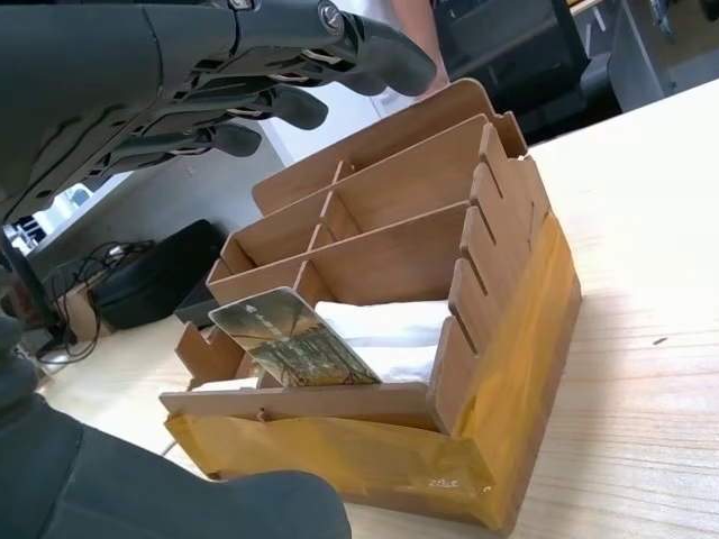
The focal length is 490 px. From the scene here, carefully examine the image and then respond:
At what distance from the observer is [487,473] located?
0.176 m

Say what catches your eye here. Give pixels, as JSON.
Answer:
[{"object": "wooden box", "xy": [515, 372]}]

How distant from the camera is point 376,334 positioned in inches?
9.06

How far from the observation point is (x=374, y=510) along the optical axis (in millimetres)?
229

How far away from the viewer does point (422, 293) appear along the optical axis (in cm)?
24.1

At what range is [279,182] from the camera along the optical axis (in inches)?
13.61
